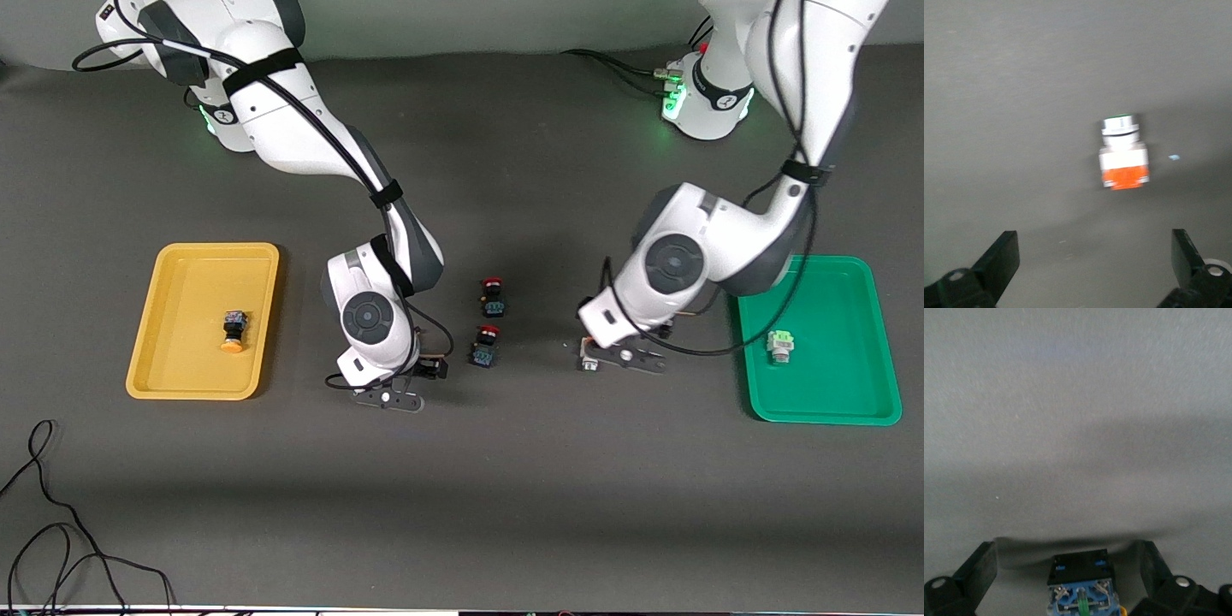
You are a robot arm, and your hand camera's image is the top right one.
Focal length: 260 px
What forward advance puts the fingertips level with the orange block at pixel (1123, 151)?
(A) 6.8 cm
(B) 13.5 cm
=> (A) 6.8 cm
In which direction and by how much should the end effector translate sideways to align with the orange block at pixel (1123, 151) (centimetres)?
=> right: 2.0 cm
Quick one: in the hand's frame, is the orange block at pixel (1123, 151) up or down from the tool line, and how far?
(A) down: 5.3 cm
(B) up: 5.3 cm
=> (B) up: 5.3 cm
